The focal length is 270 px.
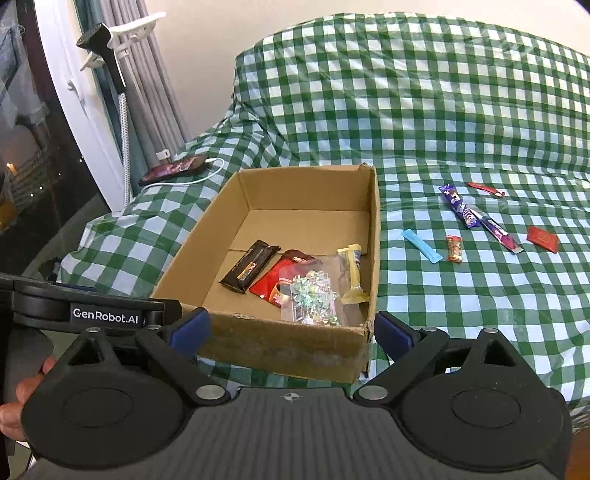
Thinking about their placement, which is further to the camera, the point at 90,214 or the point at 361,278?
the point at 90,214

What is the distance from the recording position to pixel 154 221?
41.3 centimetres

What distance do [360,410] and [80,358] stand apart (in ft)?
0.286

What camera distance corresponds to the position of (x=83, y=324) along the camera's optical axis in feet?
0.341

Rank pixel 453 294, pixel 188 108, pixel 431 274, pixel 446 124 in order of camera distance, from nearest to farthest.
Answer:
pixel 453 294
pixel 431 274
pixel 446 124
pixel 188 108

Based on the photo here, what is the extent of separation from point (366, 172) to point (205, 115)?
0.829 meters

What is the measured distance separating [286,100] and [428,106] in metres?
0.390

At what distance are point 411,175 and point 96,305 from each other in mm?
704

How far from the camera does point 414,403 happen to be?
0.164 ft

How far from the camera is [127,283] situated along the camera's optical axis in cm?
34.0

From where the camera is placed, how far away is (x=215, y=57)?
821 mm

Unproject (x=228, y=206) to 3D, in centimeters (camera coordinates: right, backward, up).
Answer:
(-12.4, -51.9, 7.7)

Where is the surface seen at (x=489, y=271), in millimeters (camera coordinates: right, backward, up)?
(347, -396, -44)

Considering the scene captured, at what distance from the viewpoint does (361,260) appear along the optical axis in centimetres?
44.5

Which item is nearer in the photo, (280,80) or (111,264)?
(111,264)

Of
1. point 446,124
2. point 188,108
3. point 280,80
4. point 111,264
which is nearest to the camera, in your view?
point 111,264

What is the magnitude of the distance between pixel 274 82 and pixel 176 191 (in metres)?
0.447

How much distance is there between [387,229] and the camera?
0.537 meters

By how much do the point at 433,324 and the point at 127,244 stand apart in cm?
47.8

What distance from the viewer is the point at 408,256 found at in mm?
470

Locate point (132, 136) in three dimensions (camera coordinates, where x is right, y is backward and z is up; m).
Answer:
(-0.551, -0.781, 0.383)

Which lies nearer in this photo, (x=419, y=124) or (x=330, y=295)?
(x=330, y=295)

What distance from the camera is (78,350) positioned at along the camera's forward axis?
0.067 meters
